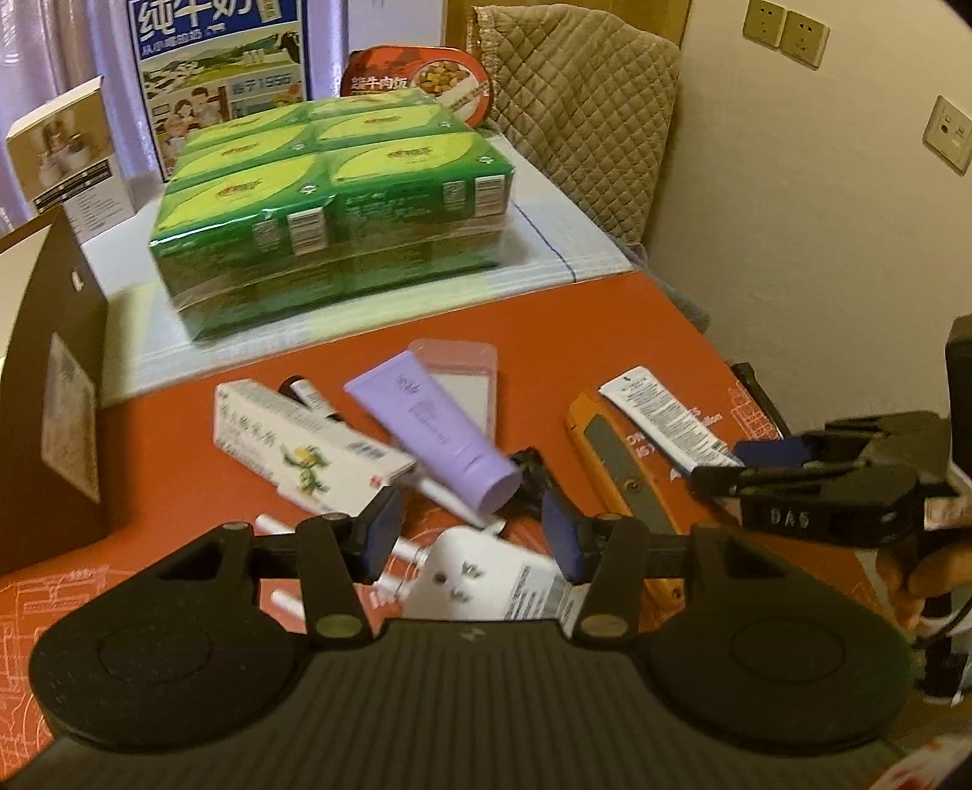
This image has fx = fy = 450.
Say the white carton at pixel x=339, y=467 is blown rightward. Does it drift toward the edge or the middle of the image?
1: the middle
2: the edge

1

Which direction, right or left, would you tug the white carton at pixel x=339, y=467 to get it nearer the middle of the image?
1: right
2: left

1

